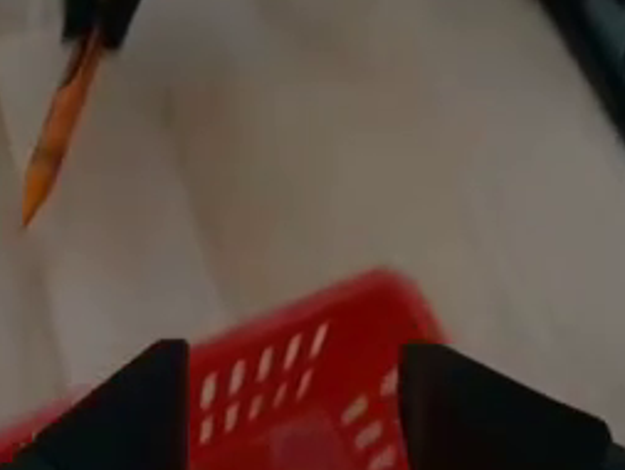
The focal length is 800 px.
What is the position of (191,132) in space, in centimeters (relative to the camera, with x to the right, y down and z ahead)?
(-3.9, -3.3, 25.4)

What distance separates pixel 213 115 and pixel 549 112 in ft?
0.39

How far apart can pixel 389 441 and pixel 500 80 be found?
14.4cm

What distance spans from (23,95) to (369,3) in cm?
12.7

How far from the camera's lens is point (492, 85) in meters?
0.29

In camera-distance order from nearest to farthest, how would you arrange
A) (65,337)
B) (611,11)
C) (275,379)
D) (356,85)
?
(275,379) < (65,337) < (356,85) < (611,11)

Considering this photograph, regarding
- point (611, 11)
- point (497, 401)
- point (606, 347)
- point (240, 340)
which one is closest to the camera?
point (497, 401)

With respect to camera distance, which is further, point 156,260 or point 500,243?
point 500,243

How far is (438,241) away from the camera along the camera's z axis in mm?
255

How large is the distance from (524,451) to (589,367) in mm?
184

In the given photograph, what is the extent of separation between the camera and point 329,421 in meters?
0.22

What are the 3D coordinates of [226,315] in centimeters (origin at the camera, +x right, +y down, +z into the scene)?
(-2.5, 2.3, 22.9)

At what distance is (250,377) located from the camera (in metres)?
0.19

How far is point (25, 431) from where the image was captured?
0.538 feet

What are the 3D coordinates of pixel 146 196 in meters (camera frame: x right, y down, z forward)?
(-0.051, -0.012, 0.241)

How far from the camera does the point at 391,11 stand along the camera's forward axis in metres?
0.29

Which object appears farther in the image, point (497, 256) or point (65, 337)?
point (497, 256)

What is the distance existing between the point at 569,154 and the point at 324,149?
0.278 ft

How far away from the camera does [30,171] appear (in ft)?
0.76

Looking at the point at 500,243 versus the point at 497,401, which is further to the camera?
the point at 500,243

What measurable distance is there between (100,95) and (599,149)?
0.556ft

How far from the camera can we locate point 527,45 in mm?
299

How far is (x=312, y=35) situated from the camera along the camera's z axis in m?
0.28
